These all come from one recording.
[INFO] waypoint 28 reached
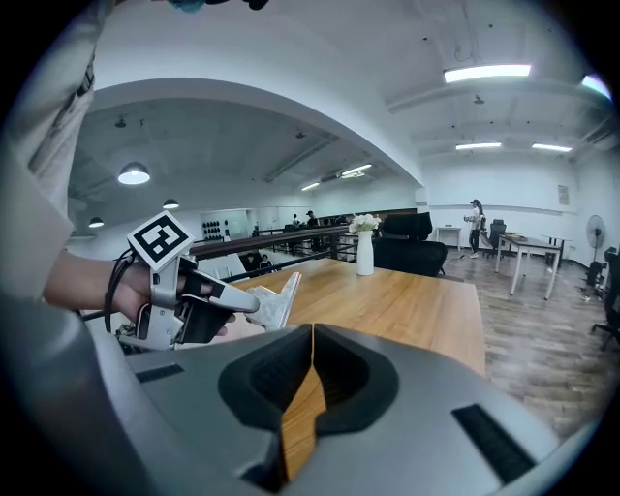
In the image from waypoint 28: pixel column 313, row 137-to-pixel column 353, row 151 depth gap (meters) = 0.68
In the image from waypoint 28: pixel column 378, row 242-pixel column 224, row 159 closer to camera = pixel column 378, row 242
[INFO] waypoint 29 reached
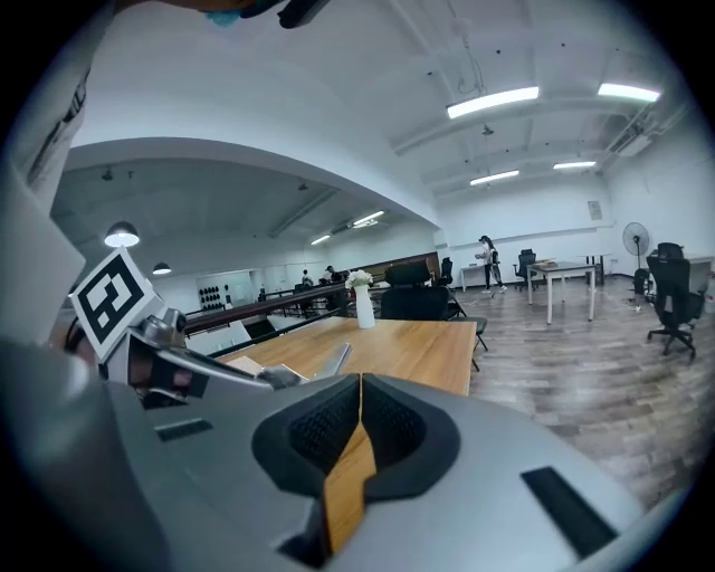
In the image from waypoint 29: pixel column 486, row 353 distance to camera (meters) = 1.55
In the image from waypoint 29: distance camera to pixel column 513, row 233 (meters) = 3.75
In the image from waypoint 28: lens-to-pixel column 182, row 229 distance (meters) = 0.15
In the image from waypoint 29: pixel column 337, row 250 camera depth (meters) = 6.25
